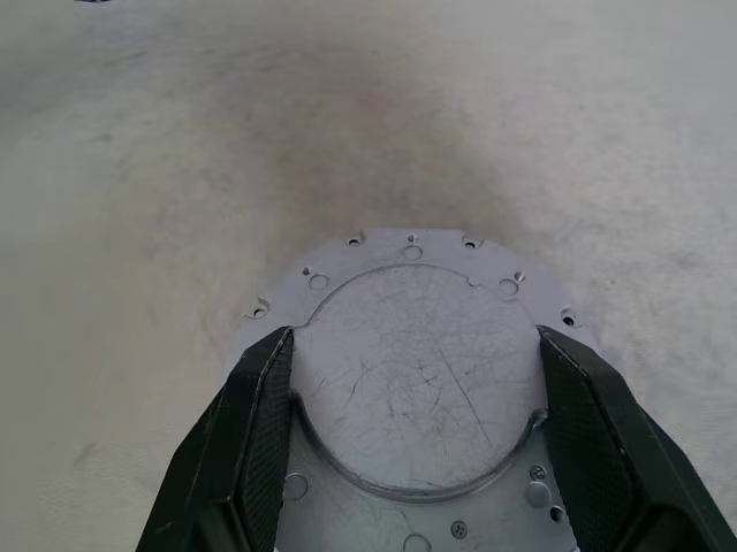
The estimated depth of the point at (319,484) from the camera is 8.9 centimeters.
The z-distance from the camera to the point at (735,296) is 15.5 centimeters.
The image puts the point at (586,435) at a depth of 7.6 centimeters.
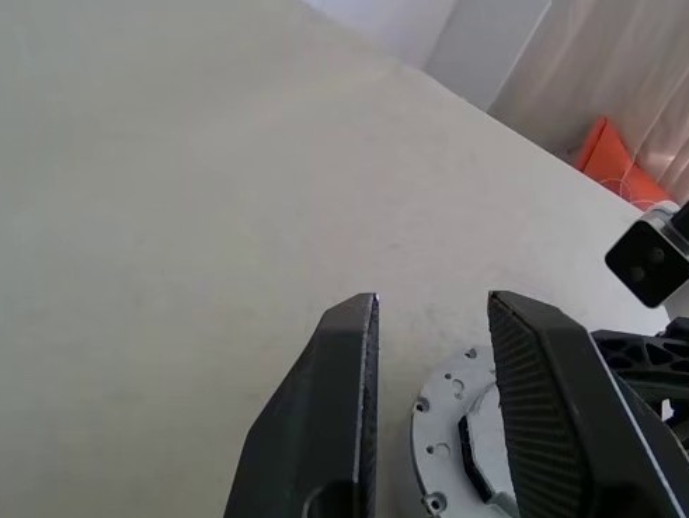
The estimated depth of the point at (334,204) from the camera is 37.0 centimeters.
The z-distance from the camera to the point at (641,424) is 6.1 centimeters.
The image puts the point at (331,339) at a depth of 7.8 centimeters.
